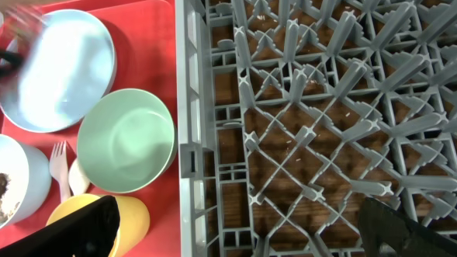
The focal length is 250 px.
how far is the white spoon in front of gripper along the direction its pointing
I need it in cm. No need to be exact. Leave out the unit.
18

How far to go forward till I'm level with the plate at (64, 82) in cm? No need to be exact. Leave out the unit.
28

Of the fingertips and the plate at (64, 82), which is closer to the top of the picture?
the plate at (64, 82)

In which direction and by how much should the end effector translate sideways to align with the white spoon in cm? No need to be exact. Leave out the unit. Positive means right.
-20

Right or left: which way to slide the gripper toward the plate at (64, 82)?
left

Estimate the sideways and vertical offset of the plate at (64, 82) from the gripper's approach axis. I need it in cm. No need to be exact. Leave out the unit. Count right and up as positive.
(-26, -4)

